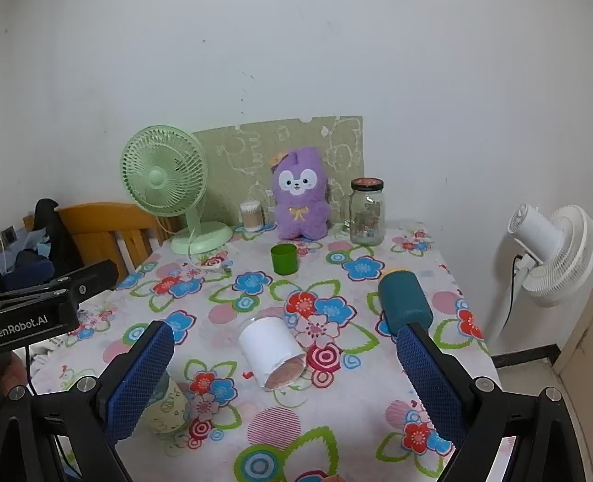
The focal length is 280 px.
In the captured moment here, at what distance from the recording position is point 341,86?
61.6 cm

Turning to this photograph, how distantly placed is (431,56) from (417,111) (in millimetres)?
163

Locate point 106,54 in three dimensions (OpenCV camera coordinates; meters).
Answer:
(-0.603, -0.611, 0.599)

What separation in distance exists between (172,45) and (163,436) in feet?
2.893

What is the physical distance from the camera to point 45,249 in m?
0.713

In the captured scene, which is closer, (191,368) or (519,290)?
(191,368)

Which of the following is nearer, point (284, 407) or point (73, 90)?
point (284, 407)

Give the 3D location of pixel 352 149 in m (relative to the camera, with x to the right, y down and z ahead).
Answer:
(0.145, -0.233, 0.684)

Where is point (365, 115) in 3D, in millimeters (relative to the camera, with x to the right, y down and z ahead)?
(176, -314, 640)

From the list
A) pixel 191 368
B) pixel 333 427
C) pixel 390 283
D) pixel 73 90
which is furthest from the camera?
pixel 73 90

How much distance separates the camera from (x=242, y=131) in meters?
0.700

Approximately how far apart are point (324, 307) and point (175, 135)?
454 mm

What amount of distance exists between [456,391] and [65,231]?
125.0cm

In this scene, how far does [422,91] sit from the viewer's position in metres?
0.584

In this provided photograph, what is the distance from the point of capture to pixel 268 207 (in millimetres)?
785

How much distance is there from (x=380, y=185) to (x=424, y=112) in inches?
10.11

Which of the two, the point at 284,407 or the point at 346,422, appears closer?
the point at 346,422

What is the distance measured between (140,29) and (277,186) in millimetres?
662

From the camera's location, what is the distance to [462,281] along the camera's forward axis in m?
0.792

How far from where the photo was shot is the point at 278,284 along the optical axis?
20.67 inches

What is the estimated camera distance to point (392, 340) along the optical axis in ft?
1.206

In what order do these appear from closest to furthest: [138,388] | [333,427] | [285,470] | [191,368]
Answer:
[138,388]
[285,470]
[333,427]
[191,368]

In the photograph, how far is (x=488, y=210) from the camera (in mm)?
682
